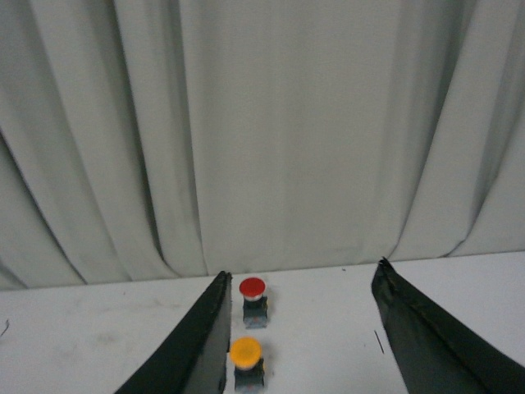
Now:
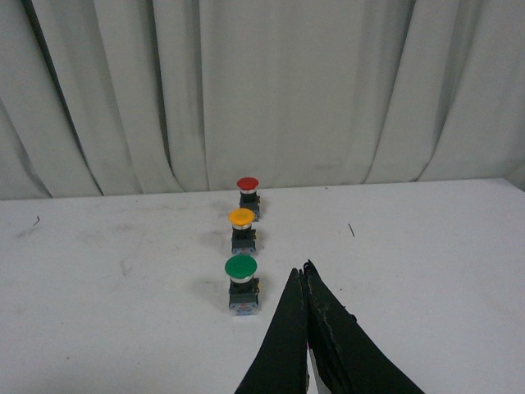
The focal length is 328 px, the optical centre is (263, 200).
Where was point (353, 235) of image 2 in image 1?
[383, 352]
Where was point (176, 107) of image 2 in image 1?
[164, 197]
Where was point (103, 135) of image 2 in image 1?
[80, 226]
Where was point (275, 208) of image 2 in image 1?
[285, 305]
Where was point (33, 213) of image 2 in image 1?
[2, 316]
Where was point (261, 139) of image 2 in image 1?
[266, 224]
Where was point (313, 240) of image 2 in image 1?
[334, 360]
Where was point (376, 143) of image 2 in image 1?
[403, 222]
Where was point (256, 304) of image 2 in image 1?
out of view
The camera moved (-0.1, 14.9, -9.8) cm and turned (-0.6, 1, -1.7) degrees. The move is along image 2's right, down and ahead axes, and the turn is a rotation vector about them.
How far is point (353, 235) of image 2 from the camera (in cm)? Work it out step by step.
Same point in image 1: (383, 352)
Lens distortion: small
Corrected for the turn = (383, 352) rotated by (0.6, -1, 1.7) degrees = (372, 350)
Shift in y = 350 - 235 = 115 px
Pixels from centre = 350 - 200 = 150 px
Depth = (focal length * move down - pixels from centre * move ahead) / shift = (328 * 14.9 - 150 * (-9.8)) / 115 = (4887.2 - (-1470)) / 115 = 6357.2 / 115 = 55.3 cm
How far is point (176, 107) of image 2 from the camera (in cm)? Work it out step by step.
Same point in image 1: (164, 197)
Lens distortion: small
Corrected for the turn = (164, 197) rotated by (0.6, -1, 1.7) degrees = (158, 191)
Shift in y = 191 - 107 = 84 px
Pixels from centre = 191 - 200 = -9 px
Depth = (focal length * move down - pixels from centre * move ahead) / shift = (328 * 14.9 - (-9) * (-9.8)) / 84 = (4887.2 - 88.2) / 84 = 4799 / 84 = 57.1 cm
